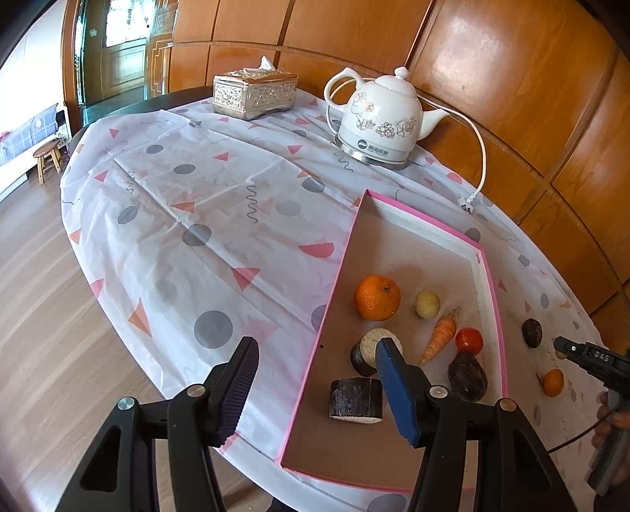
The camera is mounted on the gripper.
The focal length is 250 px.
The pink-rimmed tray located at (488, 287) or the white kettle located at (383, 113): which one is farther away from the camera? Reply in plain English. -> The white kettle is the farther one.
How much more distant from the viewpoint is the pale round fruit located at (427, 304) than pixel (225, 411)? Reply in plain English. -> Roughly 147 mm.
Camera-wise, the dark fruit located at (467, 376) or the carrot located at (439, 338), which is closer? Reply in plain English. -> The dark fruit is closer.
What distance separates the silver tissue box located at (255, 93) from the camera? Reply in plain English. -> Depth: 423 mm.
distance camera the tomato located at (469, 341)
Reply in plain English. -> I'd say 193 mm.
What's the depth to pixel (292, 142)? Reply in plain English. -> Around 405 mm.
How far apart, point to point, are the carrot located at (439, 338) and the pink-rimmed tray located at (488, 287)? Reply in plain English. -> Around 118 mm, point to point.
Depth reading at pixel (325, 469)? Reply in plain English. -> Depth: 121 mm.
